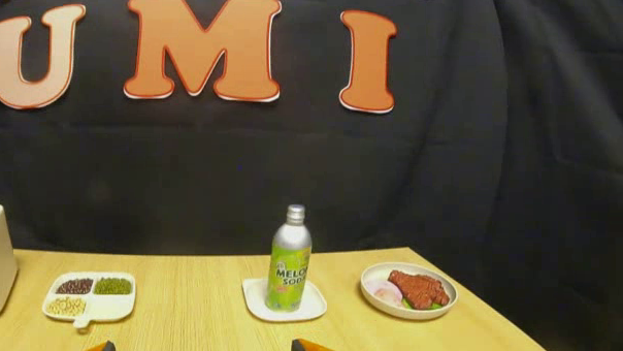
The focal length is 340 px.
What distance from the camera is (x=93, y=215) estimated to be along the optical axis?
2.233 feet

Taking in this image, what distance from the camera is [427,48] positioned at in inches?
34.16

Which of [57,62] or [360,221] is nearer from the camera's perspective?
[57,62]

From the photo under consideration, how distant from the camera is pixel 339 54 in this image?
78.9cm

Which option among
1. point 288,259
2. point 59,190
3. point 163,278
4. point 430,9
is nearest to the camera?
point 288,259

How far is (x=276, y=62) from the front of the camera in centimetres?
74.6

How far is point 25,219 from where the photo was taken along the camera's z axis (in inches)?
24.80

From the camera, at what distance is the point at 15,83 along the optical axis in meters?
0.558

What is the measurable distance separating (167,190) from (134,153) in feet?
0.416

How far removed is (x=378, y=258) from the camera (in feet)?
2.432

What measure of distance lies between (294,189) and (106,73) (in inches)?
21.30

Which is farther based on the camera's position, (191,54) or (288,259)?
(191,54)

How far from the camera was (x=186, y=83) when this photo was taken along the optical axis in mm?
690

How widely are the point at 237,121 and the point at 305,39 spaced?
284 millimetres

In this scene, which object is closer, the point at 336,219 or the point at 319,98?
the point at 319,98

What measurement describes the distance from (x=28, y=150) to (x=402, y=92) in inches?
38.21

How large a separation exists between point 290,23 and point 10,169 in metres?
0.816

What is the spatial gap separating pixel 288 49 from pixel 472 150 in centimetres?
63.5

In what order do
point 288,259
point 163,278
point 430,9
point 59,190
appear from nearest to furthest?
1. point 288,259
2. point 163,278
3. point 59,190
4. point 430,9

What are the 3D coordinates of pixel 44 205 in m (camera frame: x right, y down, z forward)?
(-0.649, 0.074, 0.642)

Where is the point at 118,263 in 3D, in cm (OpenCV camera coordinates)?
(-37.7, 20.1, 56.9)

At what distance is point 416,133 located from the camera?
892 millimetres

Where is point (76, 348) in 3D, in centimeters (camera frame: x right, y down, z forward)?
(-29.0, 26.1, 30.5)
